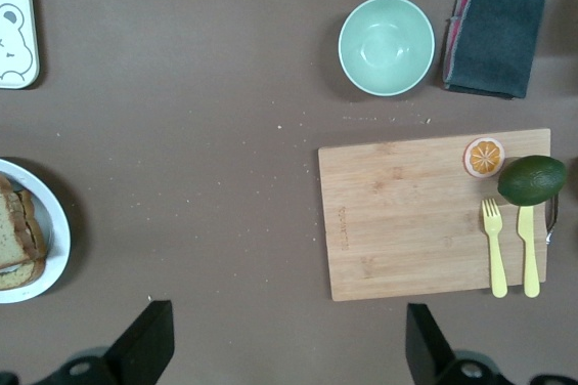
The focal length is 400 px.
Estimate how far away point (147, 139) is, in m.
0.57
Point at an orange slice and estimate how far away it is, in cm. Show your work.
Pixel: (484, 157)
Edges: (463, 157), (504, 157)
Size in pixels = 504 − 463 = 41 px
True size ≈ 5.8 cm
Depth = focal length × true size ÷ size in pixels = 400 × 5.8 ÷ 41 = 56.6 cm
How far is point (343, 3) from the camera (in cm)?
53.0
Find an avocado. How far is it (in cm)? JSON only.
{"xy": [531, 180], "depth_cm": 50.6}
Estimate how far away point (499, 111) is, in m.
0.56
